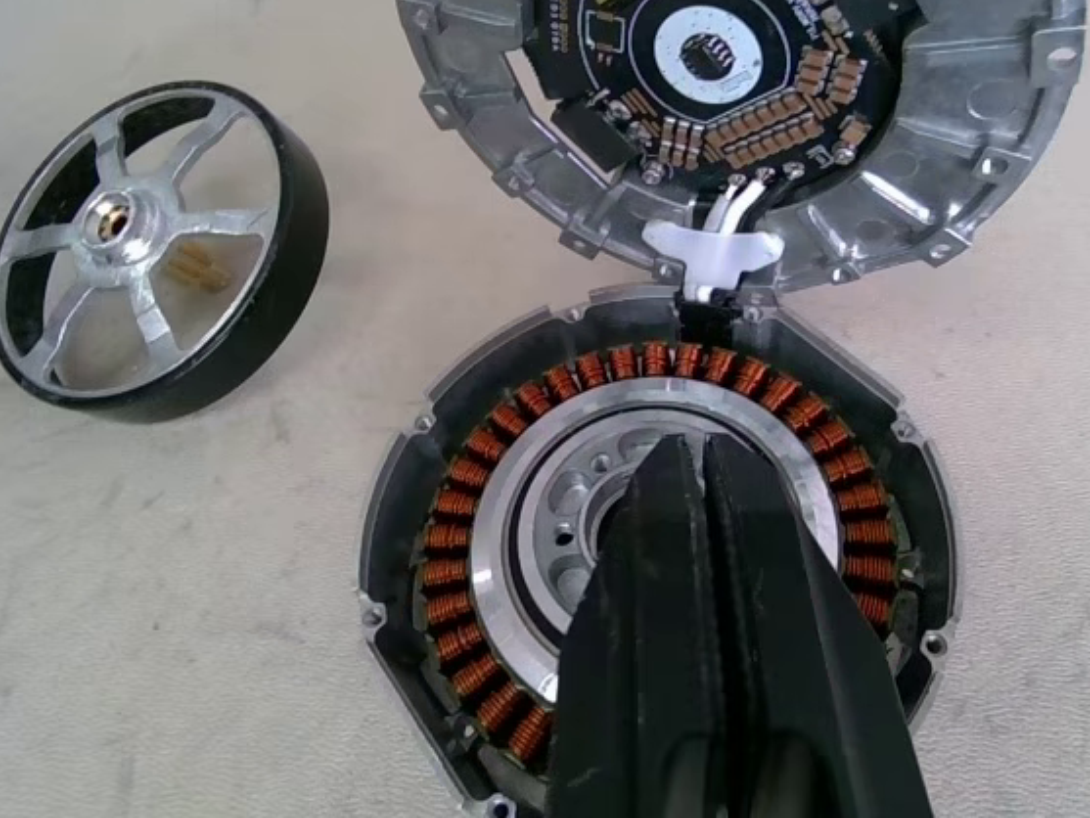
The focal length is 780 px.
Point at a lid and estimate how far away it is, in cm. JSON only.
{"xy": [803, 79], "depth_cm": 10.6}
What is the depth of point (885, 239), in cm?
12.2
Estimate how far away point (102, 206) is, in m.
0.174
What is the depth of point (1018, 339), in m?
0.165
